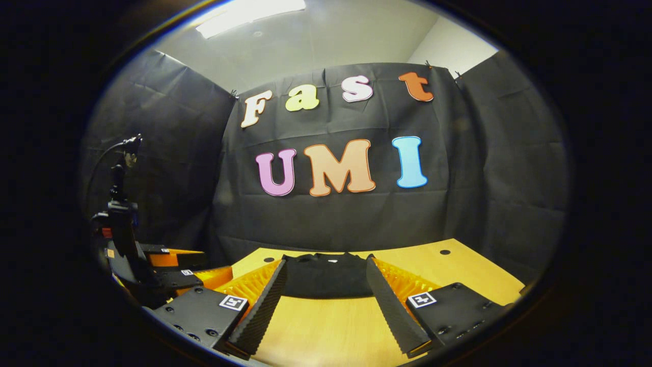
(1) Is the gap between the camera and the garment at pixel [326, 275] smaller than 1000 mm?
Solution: Yes.
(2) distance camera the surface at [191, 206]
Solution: 88.9 cm.
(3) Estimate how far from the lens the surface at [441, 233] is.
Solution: 72.1 cm.
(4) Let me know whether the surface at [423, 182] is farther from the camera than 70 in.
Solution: No.
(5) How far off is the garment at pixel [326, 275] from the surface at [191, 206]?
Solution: 100.9 cm.
